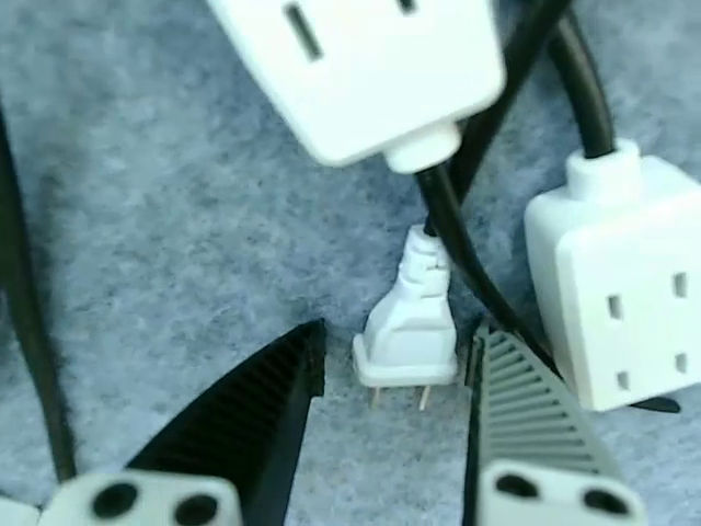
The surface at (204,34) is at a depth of 7.6cm.
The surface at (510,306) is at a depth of 11.8cm.
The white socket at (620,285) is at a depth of 9.1cm.
